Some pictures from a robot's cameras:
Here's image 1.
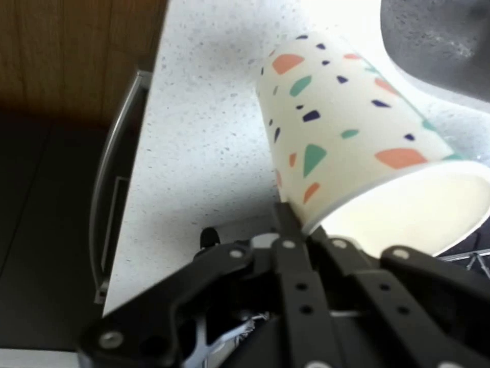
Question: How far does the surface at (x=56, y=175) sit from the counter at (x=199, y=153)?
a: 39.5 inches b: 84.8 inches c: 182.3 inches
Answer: a

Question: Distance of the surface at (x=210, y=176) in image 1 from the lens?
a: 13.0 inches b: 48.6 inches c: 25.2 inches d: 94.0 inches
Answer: a

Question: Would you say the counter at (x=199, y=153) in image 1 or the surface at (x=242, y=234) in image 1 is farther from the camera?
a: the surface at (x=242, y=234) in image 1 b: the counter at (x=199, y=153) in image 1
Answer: a

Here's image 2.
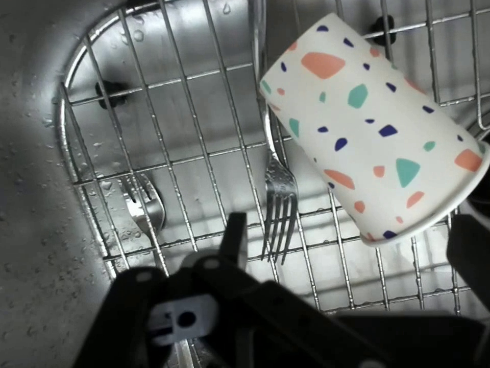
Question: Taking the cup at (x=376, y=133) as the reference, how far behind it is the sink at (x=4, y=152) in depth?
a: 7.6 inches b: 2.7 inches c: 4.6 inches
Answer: b

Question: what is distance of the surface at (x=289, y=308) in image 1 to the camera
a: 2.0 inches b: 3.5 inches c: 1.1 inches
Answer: b

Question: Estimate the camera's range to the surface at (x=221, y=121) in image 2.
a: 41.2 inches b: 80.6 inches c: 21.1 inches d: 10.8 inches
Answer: d

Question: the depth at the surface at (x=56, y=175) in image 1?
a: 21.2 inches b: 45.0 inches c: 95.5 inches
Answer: b

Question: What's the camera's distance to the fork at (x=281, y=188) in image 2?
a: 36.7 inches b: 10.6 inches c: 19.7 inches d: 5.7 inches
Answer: b

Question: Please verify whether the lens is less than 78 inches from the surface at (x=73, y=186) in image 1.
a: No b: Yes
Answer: b

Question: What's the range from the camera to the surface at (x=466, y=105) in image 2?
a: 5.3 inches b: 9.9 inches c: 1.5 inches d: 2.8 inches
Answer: b

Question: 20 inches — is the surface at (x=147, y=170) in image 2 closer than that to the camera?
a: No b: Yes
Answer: b

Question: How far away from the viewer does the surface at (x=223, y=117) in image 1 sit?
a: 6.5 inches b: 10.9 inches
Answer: b

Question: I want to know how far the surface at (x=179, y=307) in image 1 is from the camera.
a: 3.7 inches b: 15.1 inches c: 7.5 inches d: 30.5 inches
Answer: a

